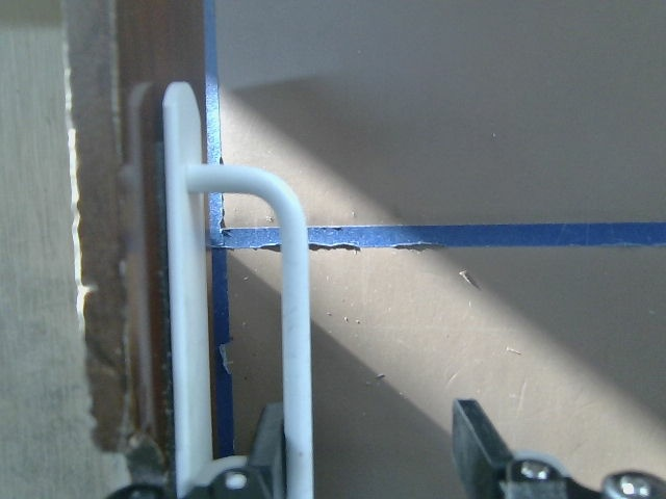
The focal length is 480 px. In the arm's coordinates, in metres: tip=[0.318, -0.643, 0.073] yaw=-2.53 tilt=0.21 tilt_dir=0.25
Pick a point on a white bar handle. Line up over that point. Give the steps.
White bar handle: pixel (190, 177)
Where the gripper would land: (390, 367)
Error right in the image ≈ -0.044 m
Error up in the image ≈ 0.080 m
Image right, in the arm's axes = (cos(yaw), sin(yaw)) = (cos(-2.53), sin(-2.53)) = (-0.819, -0.574)
Image up, in the arm's axes = (-sin(yaw), cos(yaw)) = (0.574, -0.819)
Move = error right × image right + error up × image up = -0.044 × (-0.819, -0.574) + 0.080 × (0.574, -0.819) = (0.082, -0.040) m
Goal = tip + move = (0.318, -0.643) + (0.082, -0.040) = (0.400, -0.683) m
Length of the move = √(0.082² + (-0.040)²) = 0.091 m
Lined up before moving (within 0.02 m)? 0.091 ≥ 0.02, so no
